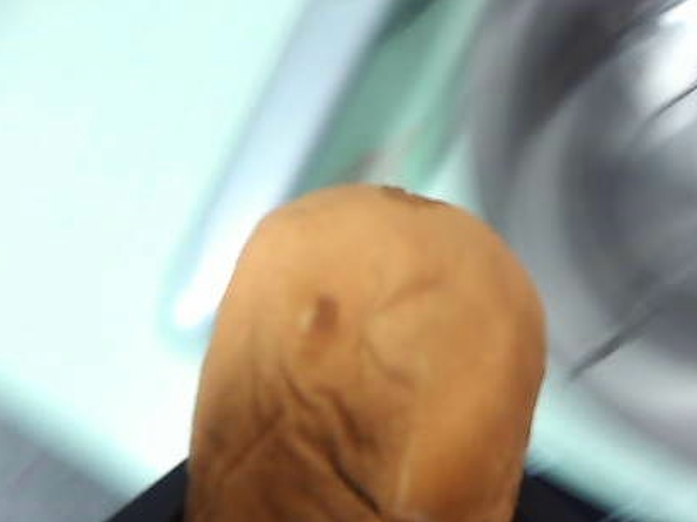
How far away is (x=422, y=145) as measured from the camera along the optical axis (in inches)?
8.99

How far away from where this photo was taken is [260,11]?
241 mm

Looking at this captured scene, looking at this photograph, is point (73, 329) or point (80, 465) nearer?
point (73, 329)

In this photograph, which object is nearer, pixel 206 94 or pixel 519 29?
pixel 519 29

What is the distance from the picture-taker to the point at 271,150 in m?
0.205

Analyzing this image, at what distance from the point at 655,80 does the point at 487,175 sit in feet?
0.160

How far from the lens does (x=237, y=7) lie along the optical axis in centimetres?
24.3

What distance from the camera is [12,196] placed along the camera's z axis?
25.9 cm

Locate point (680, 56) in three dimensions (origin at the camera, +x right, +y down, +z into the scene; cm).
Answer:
(8.6, -5.3, 20.4)

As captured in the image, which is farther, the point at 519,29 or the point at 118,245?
the point at 118,245

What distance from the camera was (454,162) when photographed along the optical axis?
0.221 metres

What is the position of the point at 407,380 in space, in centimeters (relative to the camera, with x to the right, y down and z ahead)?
(0.7, 1.4, 9.2)

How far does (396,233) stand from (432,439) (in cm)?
2.6

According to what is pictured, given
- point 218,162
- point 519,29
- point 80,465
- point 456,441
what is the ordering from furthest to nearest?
point 80,465
point 218,162
point 519,29
point 456,441

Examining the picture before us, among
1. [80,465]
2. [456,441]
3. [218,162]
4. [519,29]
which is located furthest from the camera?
[80,465]

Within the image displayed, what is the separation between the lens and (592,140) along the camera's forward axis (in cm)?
20.6

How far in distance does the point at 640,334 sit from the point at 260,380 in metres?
0.159

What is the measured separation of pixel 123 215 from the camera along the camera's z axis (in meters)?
0.248

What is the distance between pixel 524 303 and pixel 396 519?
1.30 inches

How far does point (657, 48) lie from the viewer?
7.98 inches

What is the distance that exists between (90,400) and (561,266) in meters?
0.155

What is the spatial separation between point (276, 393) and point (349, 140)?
0.482ft

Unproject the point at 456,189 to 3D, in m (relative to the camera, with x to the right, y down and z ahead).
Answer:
(0.031, -0.020, 0.220)
